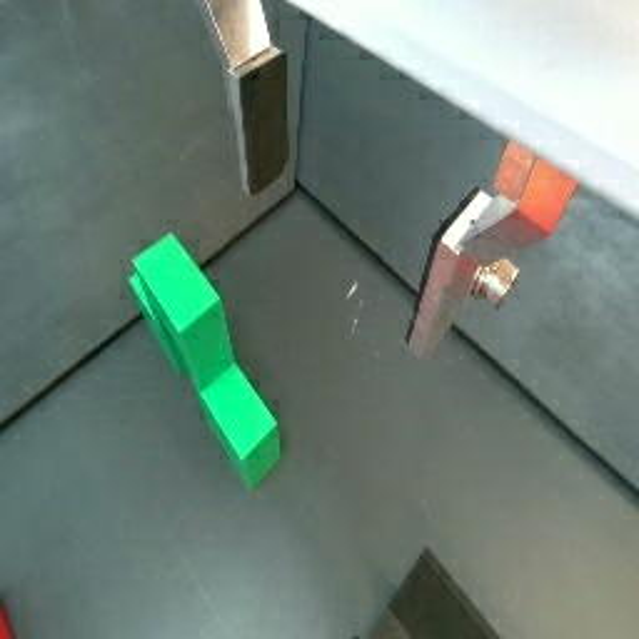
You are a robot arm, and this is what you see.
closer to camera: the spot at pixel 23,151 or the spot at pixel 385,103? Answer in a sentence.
When the spot at pixel 23,151 and the spot at pixel 385,103 are compared by distance to the camera, the closer is the spot at pixel 23,151.

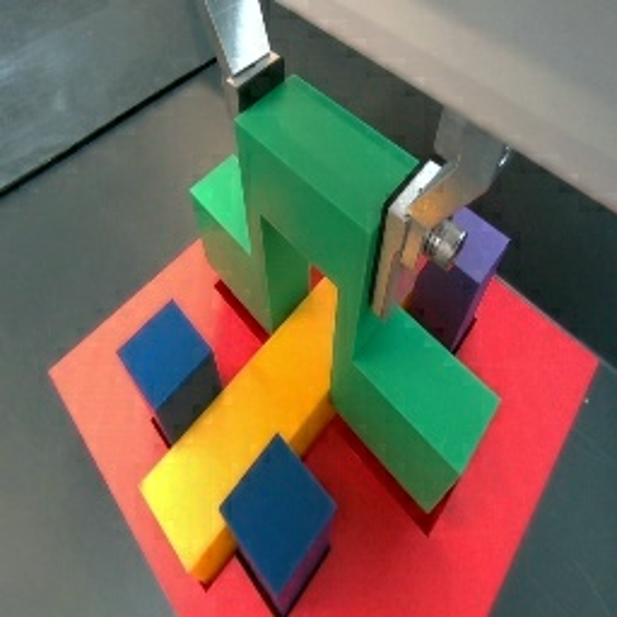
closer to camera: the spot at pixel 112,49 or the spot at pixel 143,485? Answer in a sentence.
When the spot at pixel 112,49 and the spot at pixel 143,485 are compared by distance to the camera, the closer is the spot at pixel 143,485.

